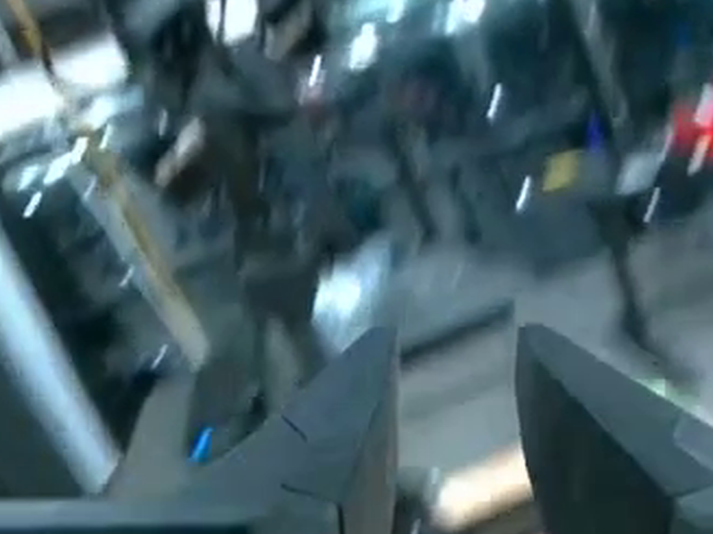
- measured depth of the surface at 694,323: 299 centimetres
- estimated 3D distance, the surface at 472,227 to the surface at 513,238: 24 centimetres
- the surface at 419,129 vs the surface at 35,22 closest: the surface at 35,22
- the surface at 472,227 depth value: 394 centimetres
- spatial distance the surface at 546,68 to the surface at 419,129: 73 centimetres
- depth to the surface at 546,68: 360 centimetres
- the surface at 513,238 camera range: 394 centimetres
